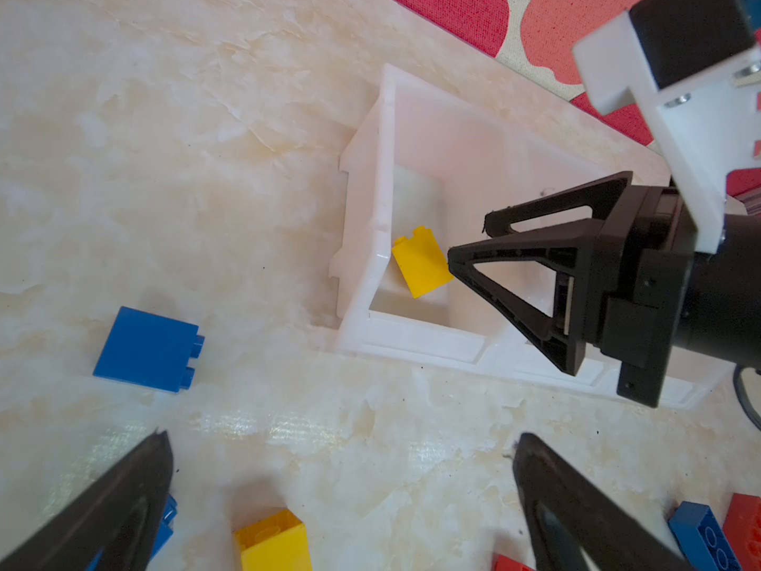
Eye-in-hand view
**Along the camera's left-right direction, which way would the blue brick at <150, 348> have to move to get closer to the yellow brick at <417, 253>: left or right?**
right

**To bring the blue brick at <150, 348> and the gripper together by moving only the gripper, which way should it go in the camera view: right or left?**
left

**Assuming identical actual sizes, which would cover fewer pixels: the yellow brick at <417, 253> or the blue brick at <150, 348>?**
the yellow brick

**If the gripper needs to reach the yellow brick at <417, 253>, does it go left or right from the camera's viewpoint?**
right

